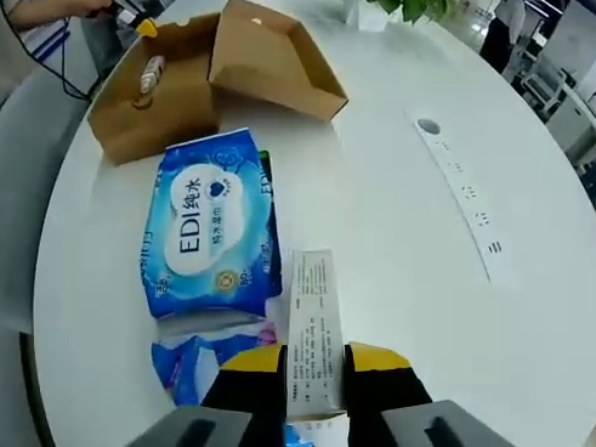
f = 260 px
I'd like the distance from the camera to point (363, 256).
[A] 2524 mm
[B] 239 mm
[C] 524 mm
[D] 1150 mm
B
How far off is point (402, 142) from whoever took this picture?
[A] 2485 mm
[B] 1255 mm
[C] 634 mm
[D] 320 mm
D
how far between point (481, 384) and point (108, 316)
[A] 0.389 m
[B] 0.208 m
A
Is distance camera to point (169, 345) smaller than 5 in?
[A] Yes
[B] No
B
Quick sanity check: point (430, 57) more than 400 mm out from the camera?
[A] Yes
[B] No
A
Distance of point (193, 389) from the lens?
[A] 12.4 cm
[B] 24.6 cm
A
